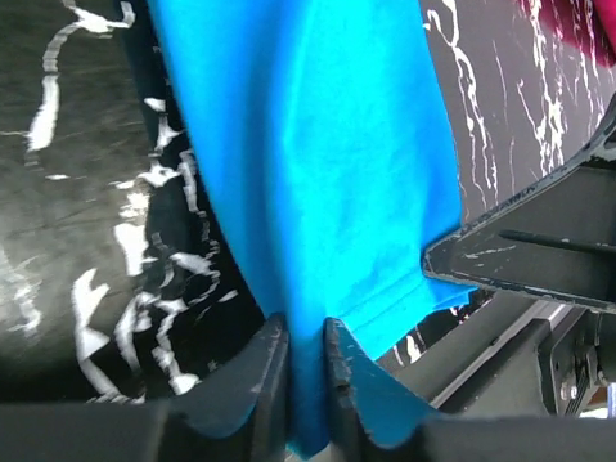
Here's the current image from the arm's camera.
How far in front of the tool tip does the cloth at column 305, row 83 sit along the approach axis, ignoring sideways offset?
0.080 m.
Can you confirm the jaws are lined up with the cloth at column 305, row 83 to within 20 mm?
Nope.
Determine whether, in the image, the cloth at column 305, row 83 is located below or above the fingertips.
Above.
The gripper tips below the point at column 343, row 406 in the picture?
Nope.
